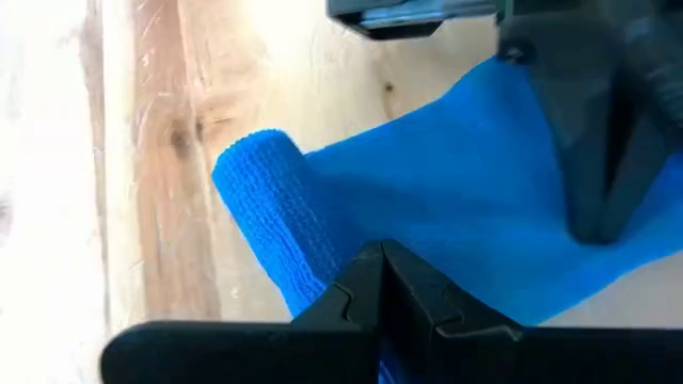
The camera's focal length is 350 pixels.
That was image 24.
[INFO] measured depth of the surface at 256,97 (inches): 5
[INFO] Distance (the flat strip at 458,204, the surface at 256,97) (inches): 3
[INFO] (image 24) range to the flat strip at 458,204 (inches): 4
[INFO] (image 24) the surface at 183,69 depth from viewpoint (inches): 5
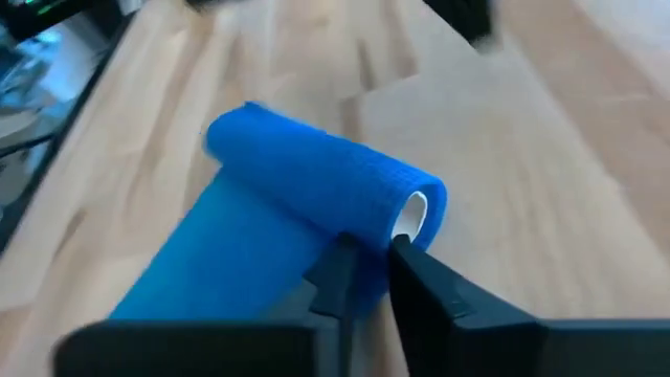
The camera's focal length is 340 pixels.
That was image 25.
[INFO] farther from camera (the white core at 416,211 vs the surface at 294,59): surface at 294,59
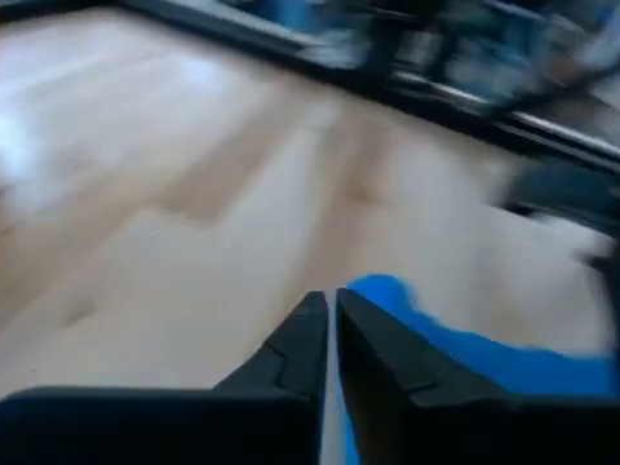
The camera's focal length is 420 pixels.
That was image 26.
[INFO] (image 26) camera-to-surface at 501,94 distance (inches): 20
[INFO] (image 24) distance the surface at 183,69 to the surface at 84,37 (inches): 2
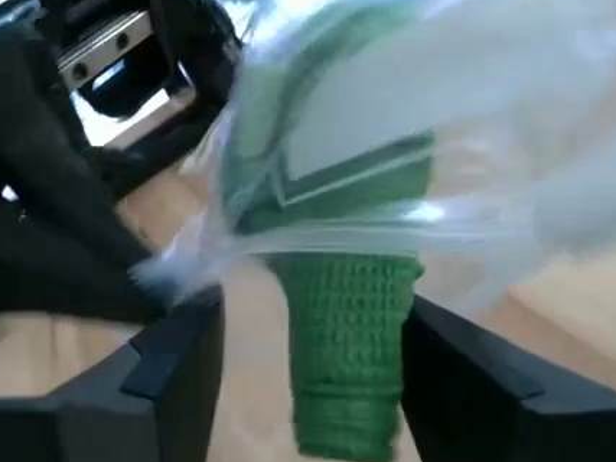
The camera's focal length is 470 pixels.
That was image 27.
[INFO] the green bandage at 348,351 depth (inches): 3
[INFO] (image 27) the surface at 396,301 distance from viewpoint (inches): 3
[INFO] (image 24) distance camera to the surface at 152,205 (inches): 4
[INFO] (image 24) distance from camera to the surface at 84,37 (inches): 5
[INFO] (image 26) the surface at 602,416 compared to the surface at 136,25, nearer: surface at 602,416
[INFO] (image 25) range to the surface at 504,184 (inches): 5
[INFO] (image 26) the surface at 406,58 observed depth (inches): 20
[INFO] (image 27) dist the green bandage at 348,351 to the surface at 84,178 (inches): 3
